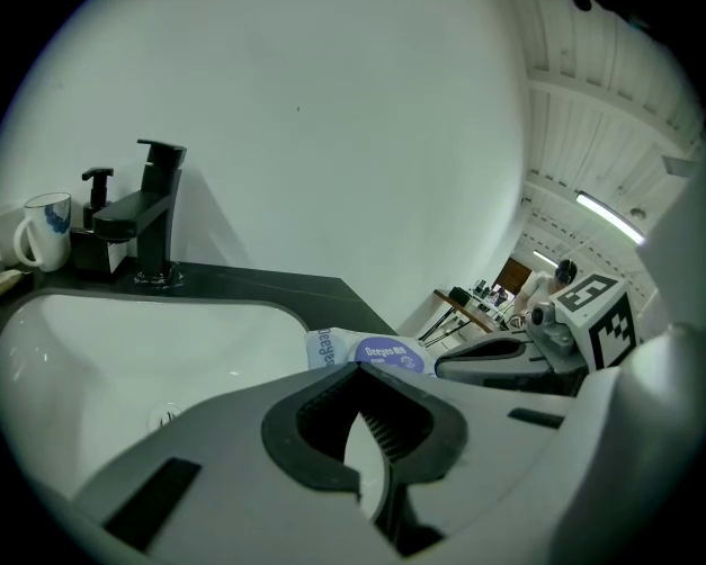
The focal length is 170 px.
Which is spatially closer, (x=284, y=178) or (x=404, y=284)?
(x=284, y=178)

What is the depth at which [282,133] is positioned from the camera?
0.208 meters

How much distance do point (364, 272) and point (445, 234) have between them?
52.7 centimetres

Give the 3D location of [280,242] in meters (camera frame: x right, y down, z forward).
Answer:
(-0.144, -0.080, 0.320)

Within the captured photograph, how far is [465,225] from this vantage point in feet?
2.919

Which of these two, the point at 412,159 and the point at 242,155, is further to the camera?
the point at 412,159

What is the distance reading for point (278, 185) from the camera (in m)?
0.257

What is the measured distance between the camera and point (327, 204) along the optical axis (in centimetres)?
33.4

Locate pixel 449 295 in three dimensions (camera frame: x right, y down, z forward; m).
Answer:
(0.728, 0.098, 1.175)

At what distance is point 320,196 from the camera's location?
315 mm

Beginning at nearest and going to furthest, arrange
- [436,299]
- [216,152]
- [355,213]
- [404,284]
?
1. [216,152]
2. [355,213]
3. [404,284]
4. [436,299]

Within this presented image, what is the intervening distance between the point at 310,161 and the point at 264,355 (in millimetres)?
331

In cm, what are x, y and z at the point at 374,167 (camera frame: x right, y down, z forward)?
(4.9, -26.6, 34.4)

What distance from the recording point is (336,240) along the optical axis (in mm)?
401

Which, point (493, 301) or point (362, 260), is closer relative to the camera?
point (362, 260)

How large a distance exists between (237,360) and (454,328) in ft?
10.735

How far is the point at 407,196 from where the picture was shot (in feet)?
1.516

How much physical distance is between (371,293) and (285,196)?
0.451m

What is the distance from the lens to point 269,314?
0.255 metres

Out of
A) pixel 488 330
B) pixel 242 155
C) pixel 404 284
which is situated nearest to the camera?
pixel 242 155

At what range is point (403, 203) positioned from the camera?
0.469 metres

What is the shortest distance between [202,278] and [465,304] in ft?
4.541

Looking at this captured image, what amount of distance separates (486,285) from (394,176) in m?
2.830
